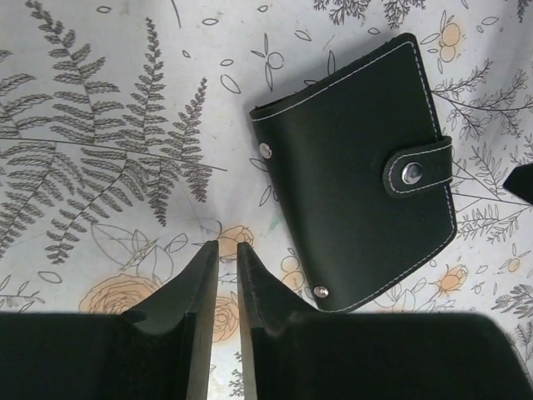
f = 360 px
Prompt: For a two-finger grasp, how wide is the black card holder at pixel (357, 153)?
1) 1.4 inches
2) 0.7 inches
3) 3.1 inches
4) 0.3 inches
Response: 3

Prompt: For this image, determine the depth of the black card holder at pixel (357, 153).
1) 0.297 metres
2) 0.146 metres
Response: 2

